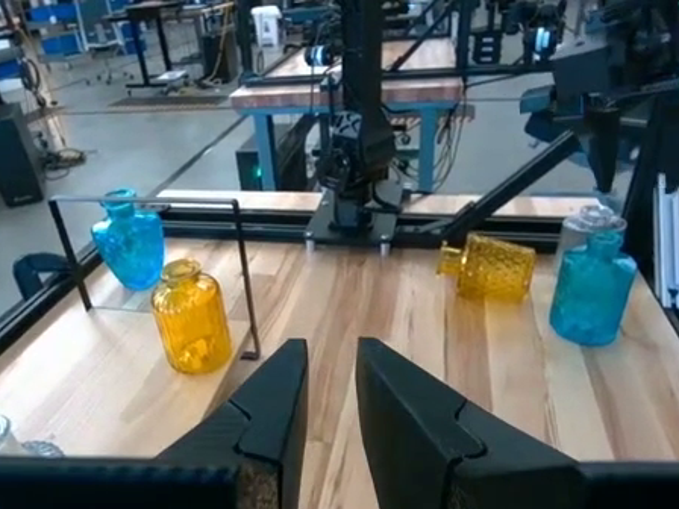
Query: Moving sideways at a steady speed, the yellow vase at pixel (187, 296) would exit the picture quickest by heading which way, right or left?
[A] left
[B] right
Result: [A]
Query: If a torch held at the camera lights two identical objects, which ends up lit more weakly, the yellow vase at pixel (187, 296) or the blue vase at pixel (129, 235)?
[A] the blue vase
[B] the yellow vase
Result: [A]
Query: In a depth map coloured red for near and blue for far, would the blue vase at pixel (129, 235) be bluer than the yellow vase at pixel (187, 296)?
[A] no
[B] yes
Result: [B]
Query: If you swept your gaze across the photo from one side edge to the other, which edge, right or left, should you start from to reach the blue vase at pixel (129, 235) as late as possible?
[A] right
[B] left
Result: [A]
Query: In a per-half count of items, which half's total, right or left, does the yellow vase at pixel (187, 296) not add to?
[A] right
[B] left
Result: [A]
